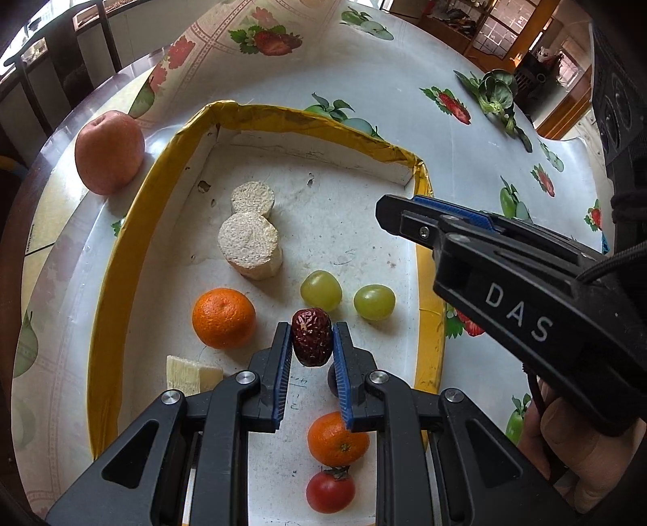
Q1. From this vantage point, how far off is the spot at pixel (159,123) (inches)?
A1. 7.5

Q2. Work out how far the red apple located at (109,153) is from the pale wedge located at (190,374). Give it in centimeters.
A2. 17.3

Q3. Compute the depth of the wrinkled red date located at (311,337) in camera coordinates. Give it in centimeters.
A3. 11.2

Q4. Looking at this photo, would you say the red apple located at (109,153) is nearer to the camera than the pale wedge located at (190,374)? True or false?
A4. false

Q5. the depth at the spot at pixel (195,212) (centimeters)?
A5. 16.7

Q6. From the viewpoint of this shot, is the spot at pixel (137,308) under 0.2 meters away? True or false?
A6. true

